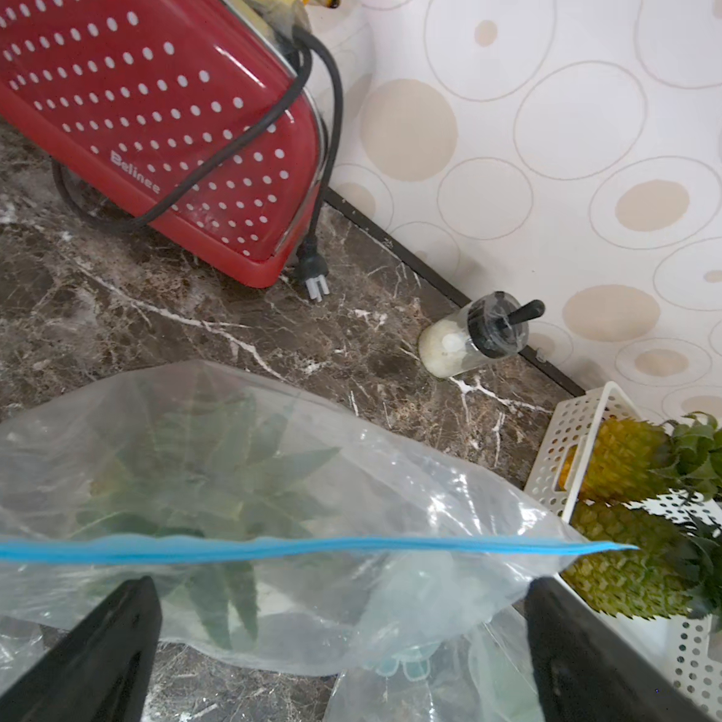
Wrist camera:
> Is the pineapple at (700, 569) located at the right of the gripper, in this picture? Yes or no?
Yes
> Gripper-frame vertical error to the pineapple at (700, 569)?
Down 23.1 cm
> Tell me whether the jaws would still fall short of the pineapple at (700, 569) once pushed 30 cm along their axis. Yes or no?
No
